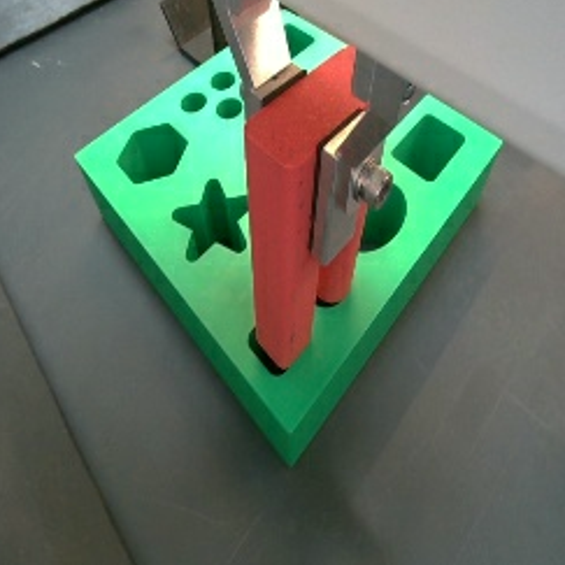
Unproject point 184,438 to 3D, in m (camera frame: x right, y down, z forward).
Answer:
(-0.062, 0.074, 0.228)

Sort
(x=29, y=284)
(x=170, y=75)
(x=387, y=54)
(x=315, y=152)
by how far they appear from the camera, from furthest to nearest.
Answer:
(x=170, y=75), (x=29, y=284), (x=315, y=152), (x=387, y=54)

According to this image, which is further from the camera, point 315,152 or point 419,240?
point 419,240

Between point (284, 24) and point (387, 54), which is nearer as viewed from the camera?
point (387, 54)

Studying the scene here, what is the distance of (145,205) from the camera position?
249 millimetres

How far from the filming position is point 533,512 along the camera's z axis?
0.205 m

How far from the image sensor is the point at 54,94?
1.305 ft

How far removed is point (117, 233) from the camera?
0.290m

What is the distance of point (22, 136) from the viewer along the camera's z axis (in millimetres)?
367

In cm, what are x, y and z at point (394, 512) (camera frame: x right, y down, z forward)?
(6.4, 9.8, 20.6)

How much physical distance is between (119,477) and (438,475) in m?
0.191

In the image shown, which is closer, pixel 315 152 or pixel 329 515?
pixel 315 152

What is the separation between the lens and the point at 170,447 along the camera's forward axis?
225 mm

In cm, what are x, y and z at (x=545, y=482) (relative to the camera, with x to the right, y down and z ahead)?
(15.3, 8.8, 21.2)

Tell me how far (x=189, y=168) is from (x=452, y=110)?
0.207 m

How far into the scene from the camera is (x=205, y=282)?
0.219 m

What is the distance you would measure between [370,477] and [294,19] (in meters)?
0.313

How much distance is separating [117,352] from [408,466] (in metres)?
0.201

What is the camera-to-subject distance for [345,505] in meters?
0.208

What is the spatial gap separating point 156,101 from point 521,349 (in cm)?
31.1

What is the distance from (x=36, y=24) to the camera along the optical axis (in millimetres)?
451

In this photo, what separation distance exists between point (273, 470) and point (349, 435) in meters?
0.050

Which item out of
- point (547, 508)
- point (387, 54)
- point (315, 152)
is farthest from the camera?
point (547, 508)
